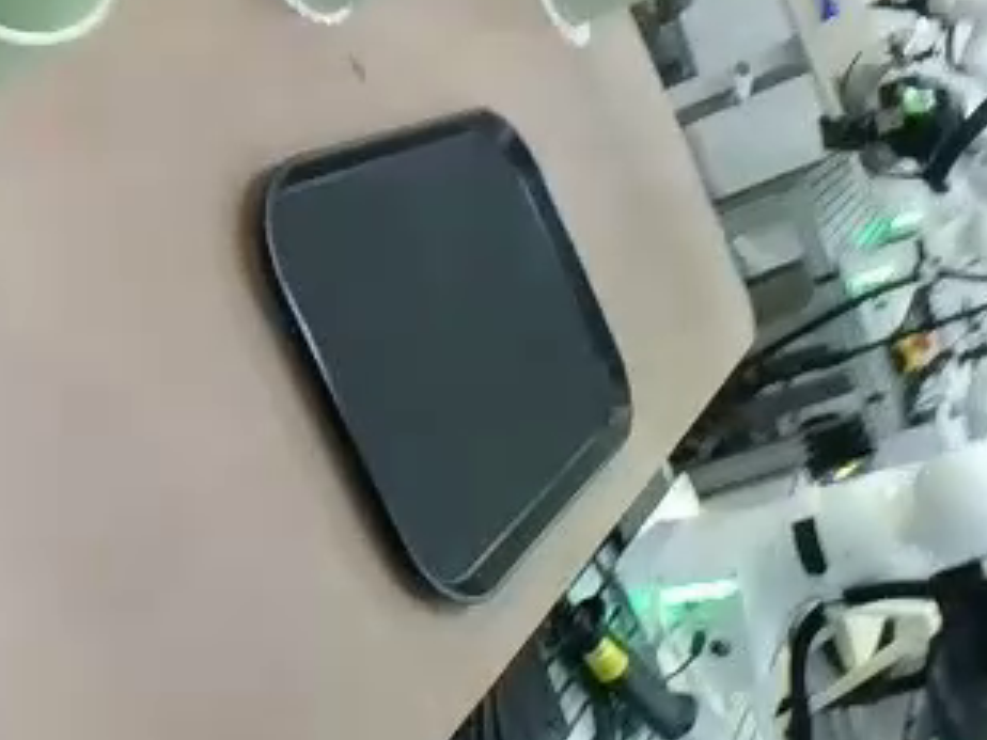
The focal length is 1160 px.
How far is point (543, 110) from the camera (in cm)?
102.4
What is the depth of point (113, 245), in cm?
48.6
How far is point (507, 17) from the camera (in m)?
1.010
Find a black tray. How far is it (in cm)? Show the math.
Position in the image: (440, 305)
Endpoints: (363, 142), (541, 529)
Size in pixels = sqrt((541 - 363)^2 + (529 - 142)^2) = 426 px
True size ≈ 27.3 cm
Distance = focal length * true size / size in pixels = 1160 * 27.3 / 426 = 74.3 cm
